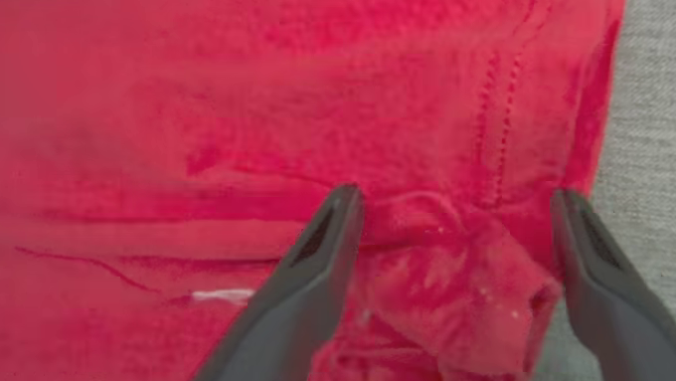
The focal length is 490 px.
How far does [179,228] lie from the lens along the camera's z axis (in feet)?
0.440

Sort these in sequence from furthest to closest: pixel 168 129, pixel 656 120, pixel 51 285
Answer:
1. pixel 51 285
2. pixel 168 129
3. pixel 656 120

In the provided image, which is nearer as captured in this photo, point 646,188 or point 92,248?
point 646,188

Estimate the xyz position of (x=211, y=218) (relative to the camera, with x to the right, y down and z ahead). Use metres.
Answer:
(-0.031, 0.007, 0.132)

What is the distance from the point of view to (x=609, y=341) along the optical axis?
69 millimetres

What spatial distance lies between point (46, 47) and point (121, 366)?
0.295 feet

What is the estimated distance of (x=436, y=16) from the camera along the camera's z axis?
110 mm

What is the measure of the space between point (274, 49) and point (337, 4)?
0.064 ft

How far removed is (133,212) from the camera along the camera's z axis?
0.462ft

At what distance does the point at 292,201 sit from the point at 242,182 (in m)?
0.014

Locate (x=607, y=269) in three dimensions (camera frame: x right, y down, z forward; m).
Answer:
(0.042, 0.013, 0.071)

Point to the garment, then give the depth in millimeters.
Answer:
[200, 78], 131 millimeters

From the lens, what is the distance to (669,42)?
94 mm

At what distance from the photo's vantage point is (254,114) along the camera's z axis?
0.413ft

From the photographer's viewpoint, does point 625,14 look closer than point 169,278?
Yes

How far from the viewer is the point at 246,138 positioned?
0.418 feet

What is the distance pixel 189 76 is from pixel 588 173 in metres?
0.101

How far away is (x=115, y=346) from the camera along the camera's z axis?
0.479 feet
